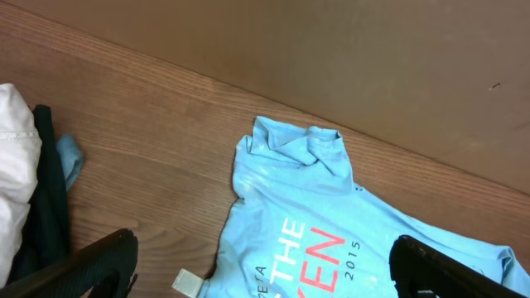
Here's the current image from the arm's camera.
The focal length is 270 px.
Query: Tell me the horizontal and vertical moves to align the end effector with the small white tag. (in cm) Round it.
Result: left 11 cm / down 25 cm
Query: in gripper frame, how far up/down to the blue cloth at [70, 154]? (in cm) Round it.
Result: down 8 cm
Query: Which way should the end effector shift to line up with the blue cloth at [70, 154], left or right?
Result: left
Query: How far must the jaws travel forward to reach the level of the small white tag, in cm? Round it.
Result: 18 cm
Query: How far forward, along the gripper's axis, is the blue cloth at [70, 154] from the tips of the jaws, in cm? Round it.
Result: 23 cm
